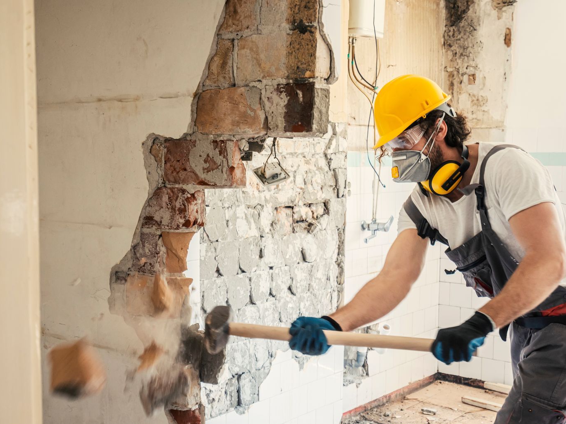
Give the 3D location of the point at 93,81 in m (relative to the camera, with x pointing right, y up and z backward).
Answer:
(-0.61, 0.42, -2.06)

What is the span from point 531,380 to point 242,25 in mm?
1619

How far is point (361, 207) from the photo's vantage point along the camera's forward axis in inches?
166

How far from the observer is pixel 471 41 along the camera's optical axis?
4.90 m

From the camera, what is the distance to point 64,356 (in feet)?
6.31

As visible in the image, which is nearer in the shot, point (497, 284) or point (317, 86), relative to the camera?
point (317, 86)

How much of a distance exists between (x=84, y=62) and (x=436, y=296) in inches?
145

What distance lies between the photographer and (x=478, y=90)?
487 cm

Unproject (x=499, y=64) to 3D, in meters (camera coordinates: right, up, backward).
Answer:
(1.60, 1.09, -4.75)

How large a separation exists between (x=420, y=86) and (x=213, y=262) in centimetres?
128

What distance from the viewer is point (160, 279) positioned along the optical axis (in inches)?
79.0

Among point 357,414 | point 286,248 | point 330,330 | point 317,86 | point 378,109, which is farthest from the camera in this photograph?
point 357,414

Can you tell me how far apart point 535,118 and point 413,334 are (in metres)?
1.79

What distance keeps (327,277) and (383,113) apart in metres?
1.49

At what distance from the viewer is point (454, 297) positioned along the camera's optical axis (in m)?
4.95

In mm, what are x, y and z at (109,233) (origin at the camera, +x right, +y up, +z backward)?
(-562, -68, -2052)

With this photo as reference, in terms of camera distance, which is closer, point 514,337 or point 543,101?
point 514,337

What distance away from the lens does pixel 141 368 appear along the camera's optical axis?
1996 mm

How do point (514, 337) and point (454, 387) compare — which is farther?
point (454, 387)

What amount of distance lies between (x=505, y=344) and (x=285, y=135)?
363 centimetres

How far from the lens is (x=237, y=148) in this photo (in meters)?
1.89

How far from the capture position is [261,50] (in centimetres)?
174

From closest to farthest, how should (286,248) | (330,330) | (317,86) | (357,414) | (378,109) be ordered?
(317,86), (330,330), (378,109), (286,248), (357,414)
